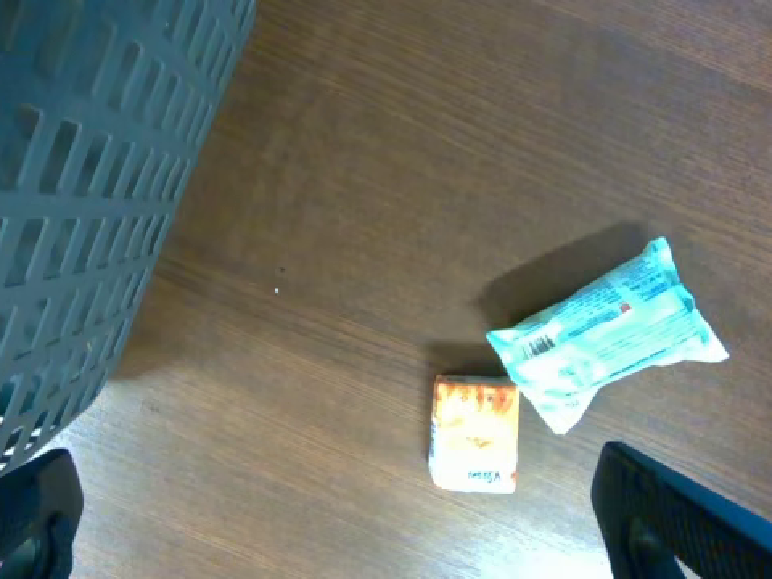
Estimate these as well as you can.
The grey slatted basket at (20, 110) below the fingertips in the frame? No.
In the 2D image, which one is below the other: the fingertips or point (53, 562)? In the 2D image, point (53, 562) is below the fingertips.
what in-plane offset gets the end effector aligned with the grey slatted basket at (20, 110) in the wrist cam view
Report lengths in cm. 9.5 cm left and 5.3 cm up in the gripper's own frame.
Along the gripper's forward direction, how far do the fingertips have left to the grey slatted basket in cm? That'd be 9.2 cm.
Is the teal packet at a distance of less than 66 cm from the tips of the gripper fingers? Yes
